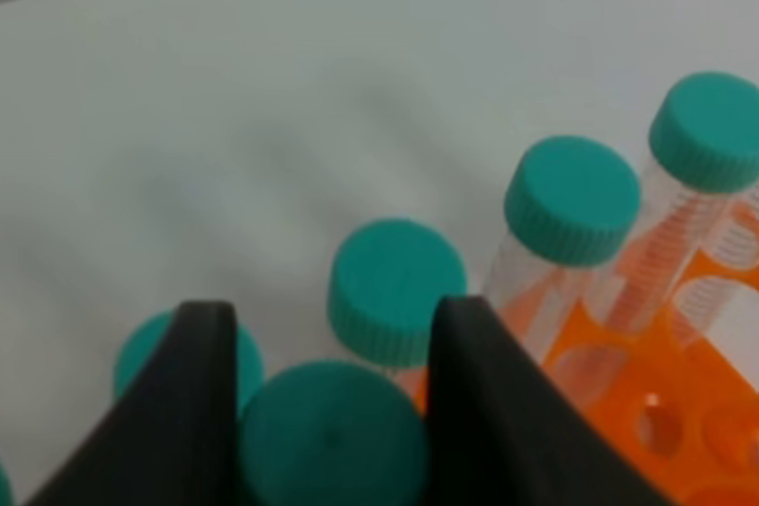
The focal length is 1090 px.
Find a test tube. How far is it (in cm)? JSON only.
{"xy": [333, 451], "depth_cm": 11.1}
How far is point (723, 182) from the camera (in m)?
0.209
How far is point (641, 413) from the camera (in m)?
0.264
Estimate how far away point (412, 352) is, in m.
0.169
